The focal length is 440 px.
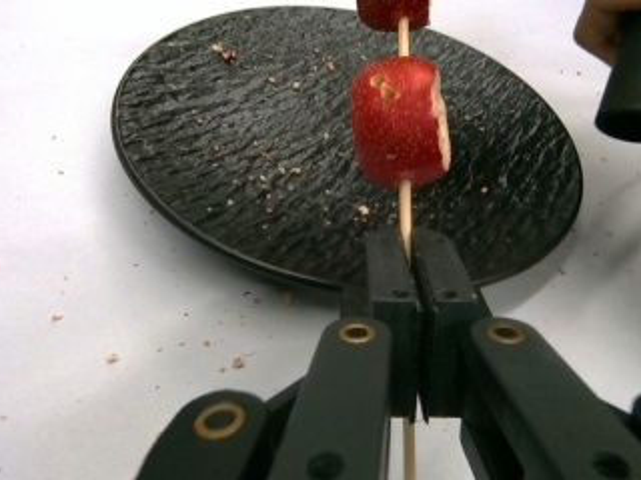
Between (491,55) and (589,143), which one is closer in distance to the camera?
(589,143)

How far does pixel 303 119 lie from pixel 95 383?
5.52 inches

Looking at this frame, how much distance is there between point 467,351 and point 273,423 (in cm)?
3.3

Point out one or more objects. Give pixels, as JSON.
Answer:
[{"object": "stick", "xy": [403, 215]}]

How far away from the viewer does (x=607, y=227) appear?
19.8 centimetres

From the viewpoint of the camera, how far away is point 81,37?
25.4 cm

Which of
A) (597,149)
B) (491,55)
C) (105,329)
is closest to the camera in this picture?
(105,329)

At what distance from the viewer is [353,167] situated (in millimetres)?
193

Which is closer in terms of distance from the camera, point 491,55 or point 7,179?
point 7,179

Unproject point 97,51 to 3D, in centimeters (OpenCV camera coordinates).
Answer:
(-12.0, -10.3, 24.7)

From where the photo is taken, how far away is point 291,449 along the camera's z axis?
0.165ft

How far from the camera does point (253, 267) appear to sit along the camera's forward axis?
136mm

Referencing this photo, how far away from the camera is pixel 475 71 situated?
246 millimetres

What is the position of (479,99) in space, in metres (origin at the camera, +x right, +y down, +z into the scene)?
(0.088, -0.078, 0.234)

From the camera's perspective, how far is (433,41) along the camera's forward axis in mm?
261

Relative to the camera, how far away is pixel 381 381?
0.06 metres

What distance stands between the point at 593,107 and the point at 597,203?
10.5 cm

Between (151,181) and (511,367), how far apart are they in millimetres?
133
